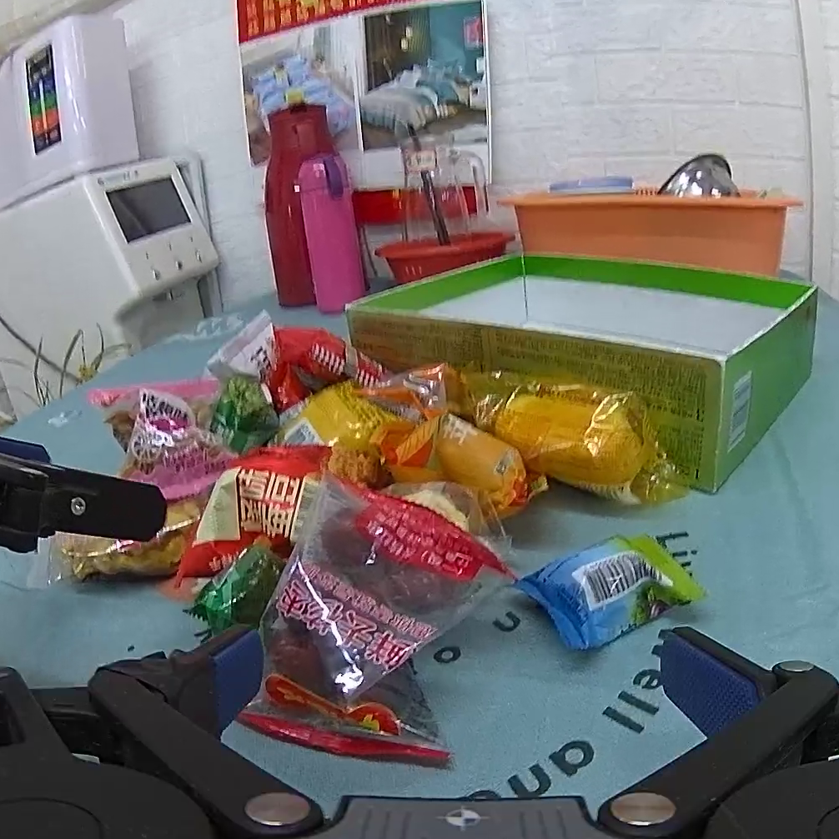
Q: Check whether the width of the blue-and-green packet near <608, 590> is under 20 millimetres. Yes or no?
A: No.
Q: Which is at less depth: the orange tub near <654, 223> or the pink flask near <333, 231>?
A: The orange tub.
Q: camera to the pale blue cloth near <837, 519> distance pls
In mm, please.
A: 245 millimetres.
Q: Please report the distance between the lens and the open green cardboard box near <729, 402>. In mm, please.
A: 262 millimetres.
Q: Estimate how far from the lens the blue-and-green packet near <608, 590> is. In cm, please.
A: 19.9 centimetres.
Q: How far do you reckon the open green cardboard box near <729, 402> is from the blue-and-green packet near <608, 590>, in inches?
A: 4.7 inches.
